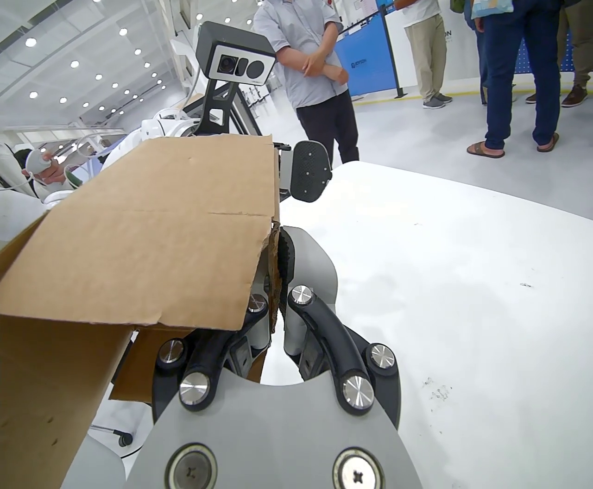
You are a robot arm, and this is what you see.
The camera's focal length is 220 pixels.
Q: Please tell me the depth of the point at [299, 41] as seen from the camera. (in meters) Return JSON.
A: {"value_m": 1.07}
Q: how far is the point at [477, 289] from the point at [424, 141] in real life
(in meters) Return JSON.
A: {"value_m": 2.19}
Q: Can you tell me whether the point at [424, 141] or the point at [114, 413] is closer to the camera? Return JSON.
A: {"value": "point at [114, 413]"}
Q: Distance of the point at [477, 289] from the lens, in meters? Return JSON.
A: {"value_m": 0.27}
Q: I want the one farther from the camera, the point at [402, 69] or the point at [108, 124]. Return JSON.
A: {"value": "point at [108, 124]"}
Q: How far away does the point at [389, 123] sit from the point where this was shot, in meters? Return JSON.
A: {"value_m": 2.64}
